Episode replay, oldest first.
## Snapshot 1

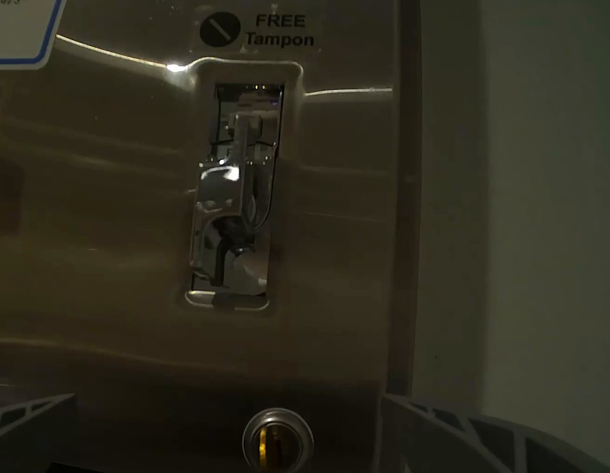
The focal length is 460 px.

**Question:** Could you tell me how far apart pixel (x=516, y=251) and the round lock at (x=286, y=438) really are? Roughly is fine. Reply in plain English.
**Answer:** As the crow flies, pixel (x=516, y=251) to the round lock at (x=286, y=438) is 139mm.

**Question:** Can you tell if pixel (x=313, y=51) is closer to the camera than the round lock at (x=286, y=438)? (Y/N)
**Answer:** N.

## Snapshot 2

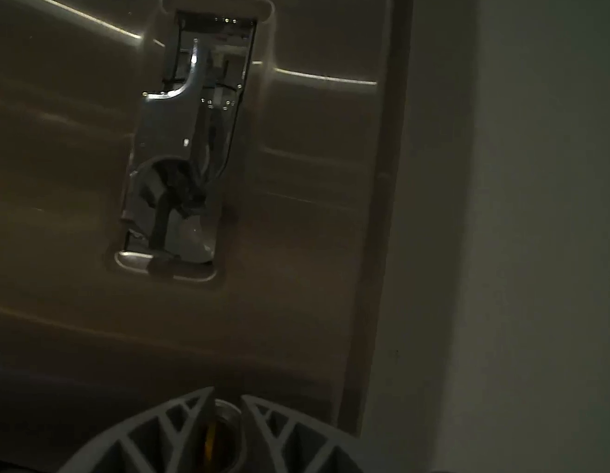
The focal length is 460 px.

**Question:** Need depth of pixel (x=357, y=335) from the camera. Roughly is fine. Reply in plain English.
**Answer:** From the viewpoint of this photo, pixel (x=357, y=335) is 174mm away.

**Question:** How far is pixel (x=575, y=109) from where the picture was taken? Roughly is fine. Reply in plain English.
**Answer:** In camera coordinates, pixel (x=575, y=109) has a depth of 215mm.

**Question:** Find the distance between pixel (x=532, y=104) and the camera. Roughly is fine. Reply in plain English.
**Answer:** In camera coordinates, pixel (x=532, y=104) has a depth of 212mm.

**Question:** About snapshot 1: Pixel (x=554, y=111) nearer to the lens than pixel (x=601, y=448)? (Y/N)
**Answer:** N.

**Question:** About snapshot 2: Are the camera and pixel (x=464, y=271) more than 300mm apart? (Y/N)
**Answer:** N.

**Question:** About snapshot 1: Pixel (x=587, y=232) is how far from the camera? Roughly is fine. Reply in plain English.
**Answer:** The camera is separated from pixel (x=587, y=232) by 216mm.

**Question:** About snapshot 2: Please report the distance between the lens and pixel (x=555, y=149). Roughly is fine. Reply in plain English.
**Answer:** The camera is separated from pixel (x=555, y=149) by 209mm.

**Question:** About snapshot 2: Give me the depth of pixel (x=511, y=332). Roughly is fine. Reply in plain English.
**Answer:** The depth at pixel (x=511, y=332) is 188mm.

